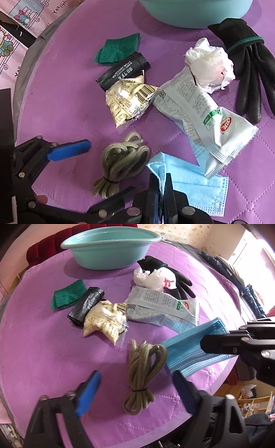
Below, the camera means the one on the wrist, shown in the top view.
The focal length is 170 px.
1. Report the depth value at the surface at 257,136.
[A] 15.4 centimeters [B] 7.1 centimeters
[A]
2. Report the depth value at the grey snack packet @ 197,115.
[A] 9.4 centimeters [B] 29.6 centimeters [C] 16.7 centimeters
[C]
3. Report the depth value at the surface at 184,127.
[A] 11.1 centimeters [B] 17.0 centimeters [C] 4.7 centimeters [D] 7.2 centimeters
[B]
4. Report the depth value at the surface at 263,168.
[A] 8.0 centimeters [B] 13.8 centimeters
[B]
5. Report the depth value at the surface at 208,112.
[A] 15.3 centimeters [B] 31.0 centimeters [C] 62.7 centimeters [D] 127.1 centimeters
[A]
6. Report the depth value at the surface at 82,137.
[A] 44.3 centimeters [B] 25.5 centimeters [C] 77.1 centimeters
[B]
